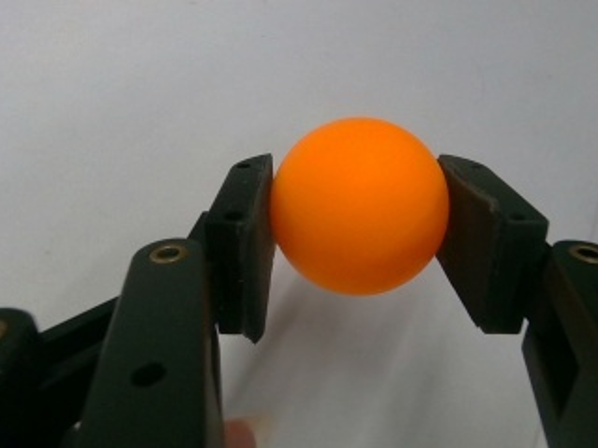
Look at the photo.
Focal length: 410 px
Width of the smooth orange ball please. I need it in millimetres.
~42 mm.
